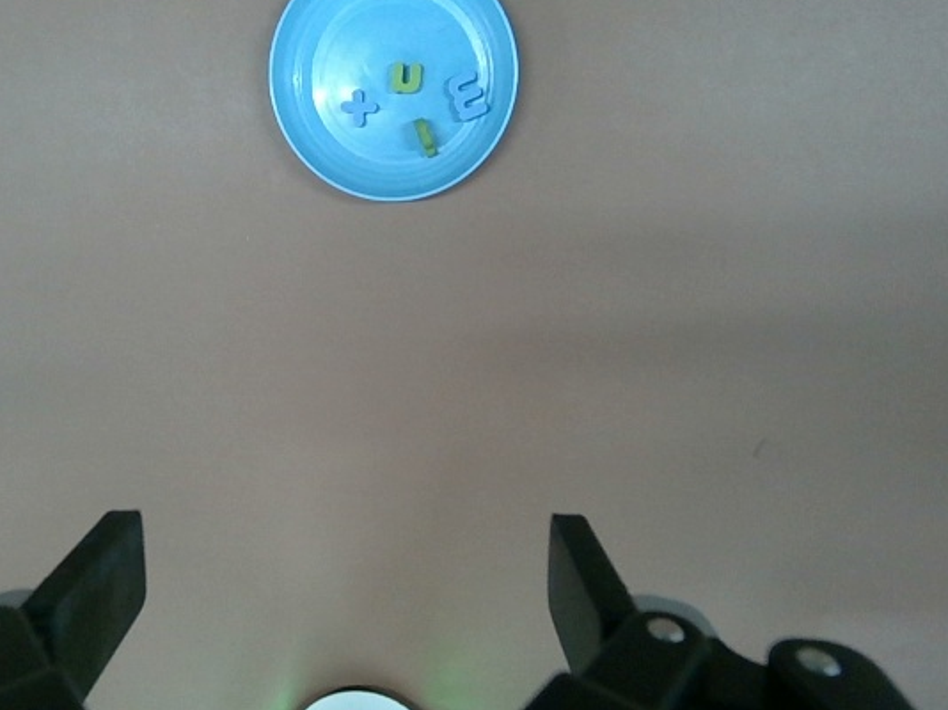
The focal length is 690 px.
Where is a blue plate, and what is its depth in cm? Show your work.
Location: (348, 16)
Edges: (268, 72), (519, 72)
Apparent size = 519 - 268 = 251 px
Actual size ~ 20.0 cm
Depth = focal length * actual size / apparent size = 690 * 20.0 / 251 = 55.0 cm
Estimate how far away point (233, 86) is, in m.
0.580
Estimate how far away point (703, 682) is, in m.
0.096
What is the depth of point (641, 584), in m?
0.655
